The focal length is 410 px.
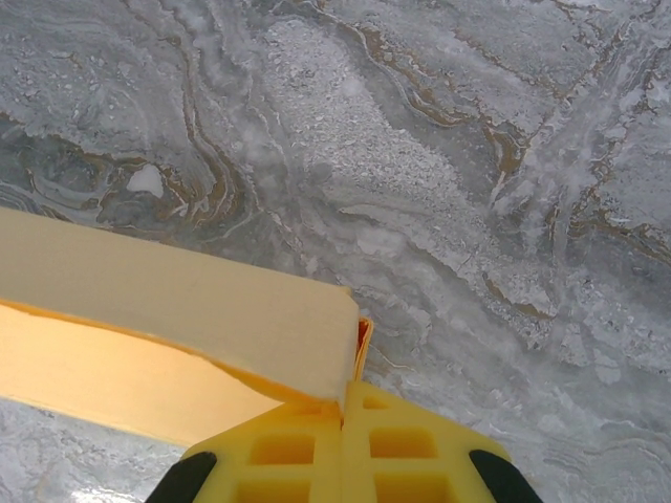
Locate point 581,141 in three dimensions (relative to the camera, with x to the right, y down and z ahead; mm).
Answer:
(133, -60, 221)

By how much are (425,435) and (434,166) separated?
0.574ft

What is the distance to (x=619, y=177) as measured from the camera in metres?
0.22

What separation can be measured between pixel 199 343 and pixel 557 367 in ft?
0.59

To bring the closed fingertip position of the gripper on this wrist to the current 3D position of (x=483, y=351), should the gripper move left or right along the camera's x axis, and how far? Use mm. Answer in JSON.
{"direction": "right", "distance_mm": 71}

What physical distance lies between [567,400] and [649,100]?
0.17 meters

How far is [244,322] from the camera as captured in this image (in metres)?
0.09

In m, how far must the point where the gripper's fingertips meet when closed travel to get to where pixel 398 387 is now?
0.11

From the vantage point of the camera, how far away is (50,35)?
252mm

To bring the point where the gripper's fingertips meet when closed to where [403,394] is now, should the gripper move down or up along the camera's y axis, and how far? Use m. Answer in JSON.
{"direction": "down", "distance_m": 0.034}

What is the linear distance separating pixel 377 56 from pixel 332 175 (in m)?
0.08

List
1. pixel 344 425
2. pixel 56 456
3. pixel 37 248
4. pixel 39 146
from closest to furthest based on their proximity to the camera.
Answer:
1. pixel 344 425
2. pixel 37 248
3. pixel 56 456
4. pixel 39 146

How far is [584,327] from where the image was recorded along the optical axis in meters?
0.20

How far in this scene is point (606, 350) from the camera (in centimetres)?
19.7

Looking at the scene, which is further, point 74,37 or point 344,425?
point 74,37

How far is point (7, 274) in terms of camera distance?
0.308ft

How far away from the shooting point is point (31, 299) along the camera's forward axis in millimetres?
88

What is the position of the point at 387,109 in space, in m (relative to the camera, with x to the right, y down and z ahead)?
(0.028, -0.081, 0.231)

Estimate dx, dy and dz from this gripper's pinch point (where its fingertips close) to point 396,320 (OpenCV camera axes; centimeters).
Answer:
(2.9, -0.1, 11.2)

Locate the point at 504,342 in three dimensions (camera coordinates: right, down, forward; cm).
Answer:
(8.3, 4.4, 20.1)

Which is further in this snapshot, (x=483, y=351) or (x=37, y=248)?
(x=483, y=351)

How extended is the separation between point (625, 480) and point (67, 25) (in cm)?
39.3

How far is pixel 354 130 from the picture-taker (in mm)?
229

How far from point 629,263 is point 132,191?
0.874ft

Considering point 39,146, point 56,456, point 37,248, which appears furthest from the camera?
point 39,146

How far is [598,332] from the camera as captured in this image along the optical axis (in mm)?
199
